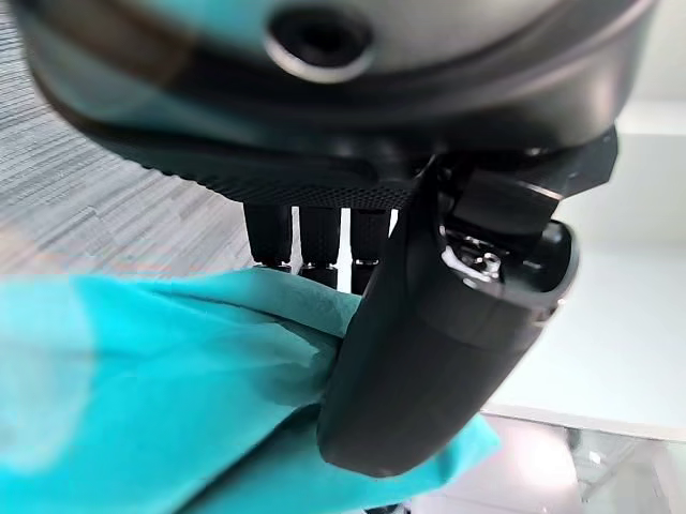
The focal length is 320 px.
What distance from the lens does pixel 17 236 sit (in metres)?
0.619

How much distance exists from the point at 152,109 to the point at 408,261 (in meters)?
0.050

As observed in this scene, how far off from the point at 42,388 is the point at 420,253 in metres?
0.139

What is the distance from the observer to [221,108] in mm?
49

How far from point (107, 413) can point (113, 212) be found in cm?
87.7

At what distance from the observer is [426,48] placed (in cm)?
4.1

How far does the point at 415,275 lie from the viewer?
6.3 centimetres

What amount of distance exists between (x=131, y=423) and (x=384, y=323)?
101mm

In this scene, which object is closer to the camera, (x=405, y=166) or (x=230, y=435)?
(x=405, y=166)

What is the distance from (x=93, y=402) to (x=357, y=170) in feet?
0.401

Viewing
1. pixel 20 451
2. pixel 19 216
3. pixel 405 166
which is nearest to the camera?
pixel 405 166

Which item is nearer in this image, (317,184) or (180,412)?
(317,184)

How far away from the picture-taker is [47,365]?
0.382 ft

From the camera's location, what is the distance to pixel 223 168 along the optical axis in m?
0.066

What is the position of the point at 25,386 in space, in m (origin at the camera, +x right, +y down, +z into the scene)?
(-0.116, 0.041, 0.111)

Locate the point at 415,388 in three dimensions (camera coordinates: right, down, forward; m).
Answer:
(0.013, 0.027, 0.072)

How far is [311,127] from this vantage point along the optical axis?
51 millimetres

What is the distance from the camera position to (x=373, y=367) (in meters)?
0.075

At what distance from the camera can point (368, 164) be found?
63mm

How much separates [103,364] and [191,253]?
1032mm

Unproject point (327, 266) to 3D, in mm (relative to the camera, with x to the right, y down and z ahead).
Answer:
(-14, -1, 143)

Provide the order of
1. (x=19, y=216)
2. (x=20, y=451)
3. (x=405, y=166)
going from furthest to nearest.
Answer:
(x=19, y=216), (x=20, y=451), (x=405, y=166)

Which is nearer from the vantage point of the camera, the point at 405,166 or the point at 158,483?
the point at 405,166
